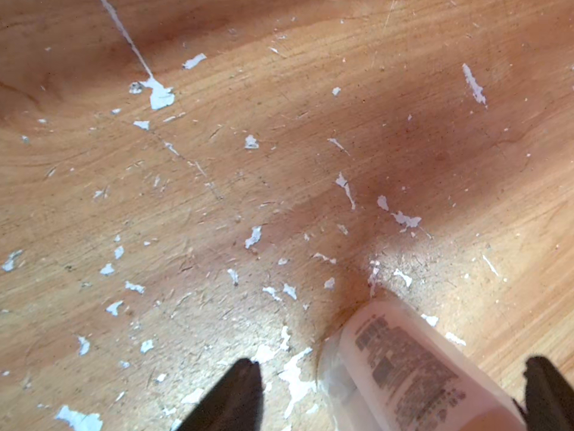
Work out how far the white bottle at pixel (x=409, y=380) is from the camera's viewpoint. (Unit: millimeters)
176 millimeters.
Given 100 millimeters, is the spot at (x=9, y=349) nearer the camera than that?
No.
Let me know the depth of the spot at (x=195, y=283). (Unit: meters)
0.218 meters.
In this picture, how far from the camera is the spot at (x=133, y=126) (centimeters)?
19.6 centimeters.
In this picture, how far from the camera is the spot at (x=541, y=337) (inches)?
11.1 inches.
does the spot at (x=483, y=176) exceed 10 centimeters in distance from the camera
Yes.
